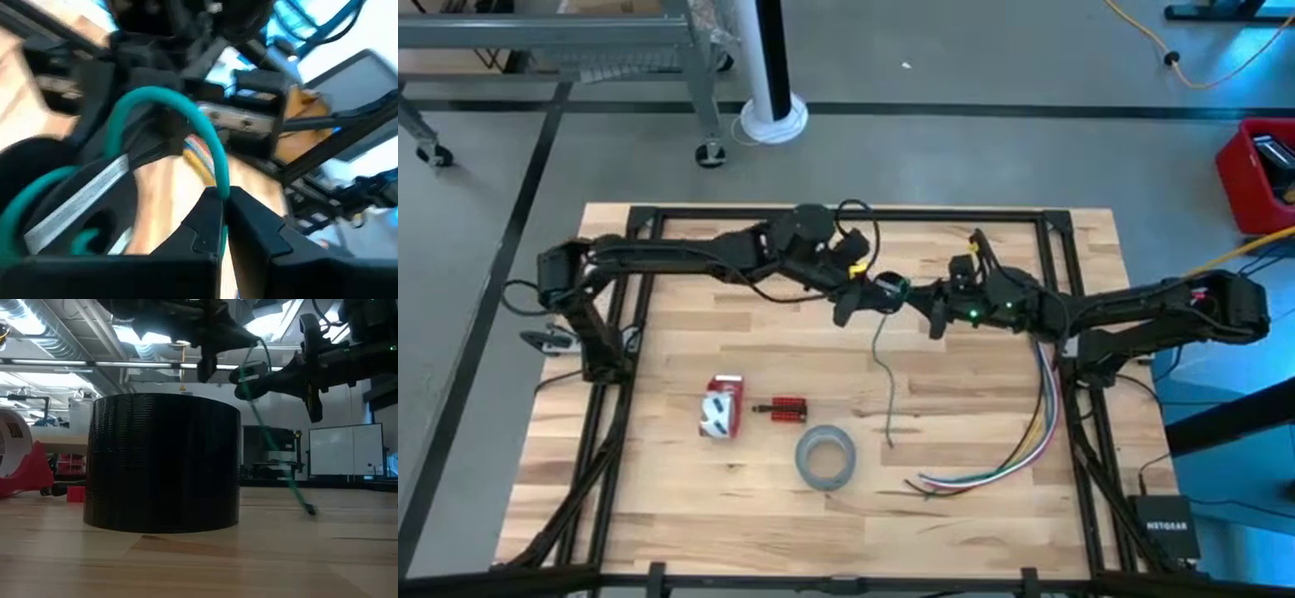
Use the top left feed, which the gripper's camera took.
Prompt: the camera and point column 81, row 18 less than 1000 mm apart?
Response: yep

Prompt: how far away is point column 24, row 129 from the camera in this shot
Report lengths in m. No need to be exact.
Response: 0.34

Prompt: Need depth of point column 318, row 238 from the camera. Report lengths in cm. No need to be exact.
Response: 79

